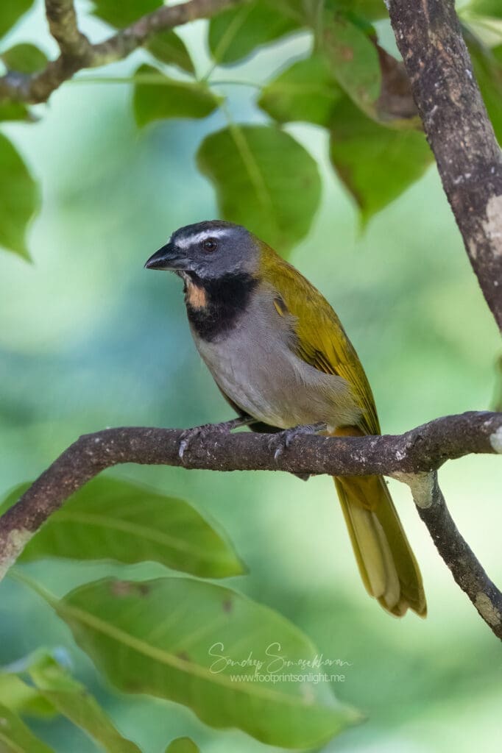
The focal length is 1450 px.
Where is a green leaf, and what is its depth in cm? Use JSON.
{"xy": [193, 650], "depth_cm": 64.3}
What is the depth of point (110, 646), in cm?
64.5
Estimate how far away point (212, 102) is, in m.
0.76
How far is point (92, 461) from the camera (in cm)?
67.1
